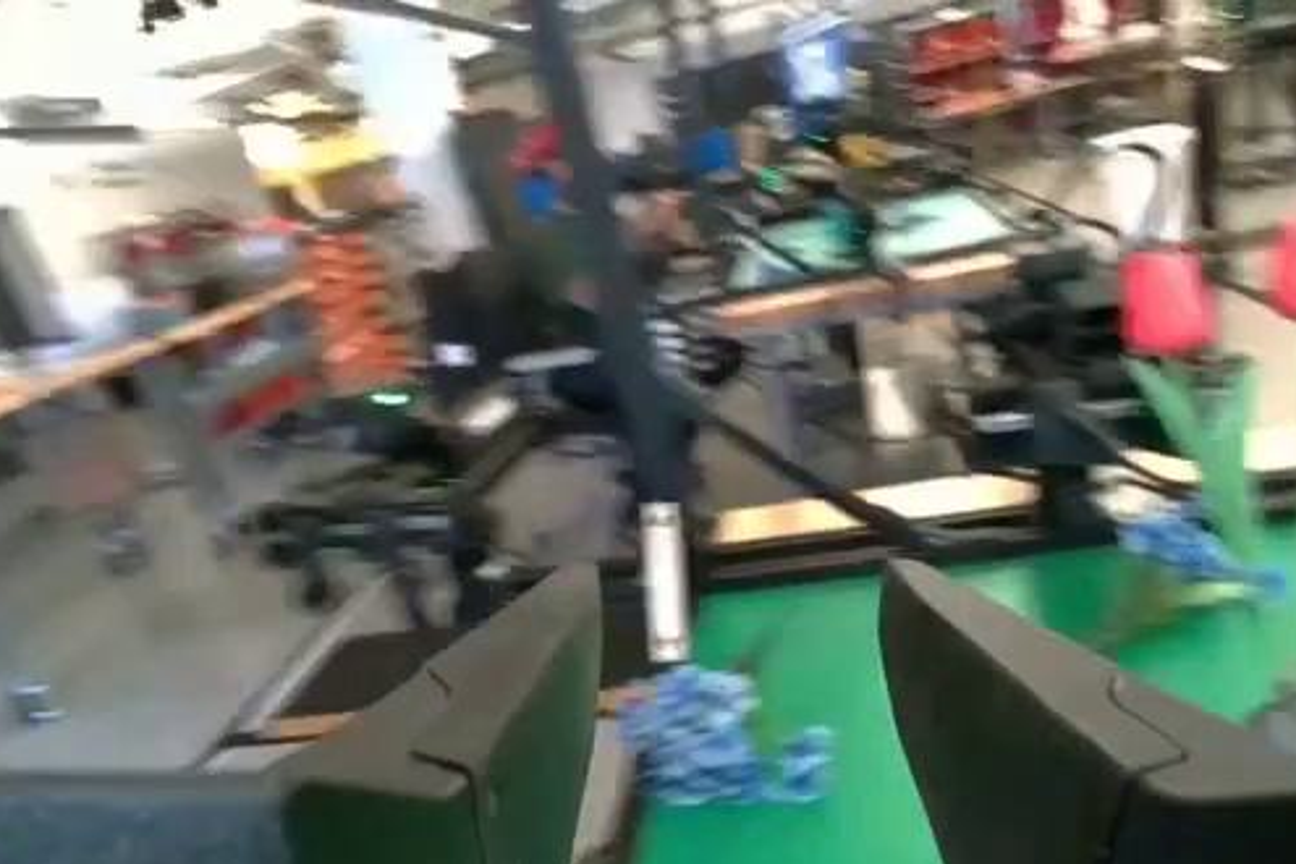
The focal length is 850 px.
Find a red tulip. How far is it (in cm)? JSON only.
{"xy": [1161, 273], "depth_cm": 56.0}
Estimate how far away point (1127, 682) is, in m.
0.073
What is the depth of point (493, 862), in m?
0.062
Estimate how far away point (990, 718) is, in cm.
7.8
